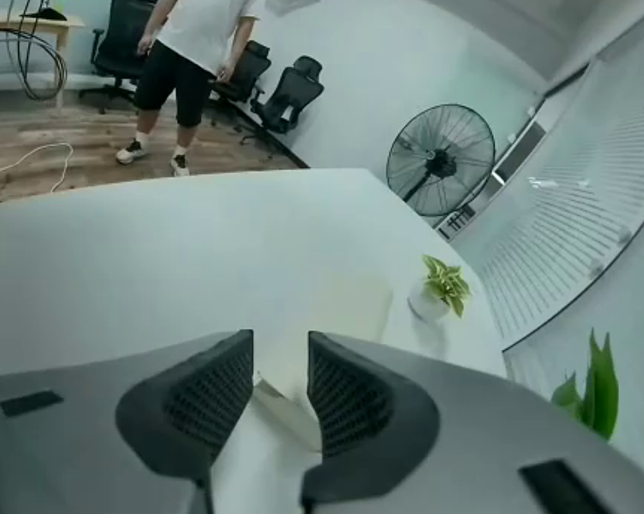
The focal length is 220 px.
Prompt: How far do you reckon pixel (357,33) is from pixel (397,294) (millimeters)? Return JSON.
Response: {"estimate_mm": 2944}

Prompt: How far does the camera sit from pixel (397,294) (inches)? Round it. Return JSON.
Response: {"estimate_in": 13}

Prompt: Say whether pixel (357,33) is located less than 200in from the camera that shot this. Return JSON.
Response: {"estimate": true}

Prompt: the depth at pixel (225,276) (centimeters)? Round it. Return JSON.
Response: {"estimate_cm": 20}

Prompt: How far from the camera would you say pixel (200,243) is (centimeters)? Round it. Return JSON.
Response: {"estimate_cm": 20}

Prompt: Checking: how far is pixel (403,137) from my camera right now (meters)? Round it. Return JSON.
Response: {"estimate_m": 1.49}

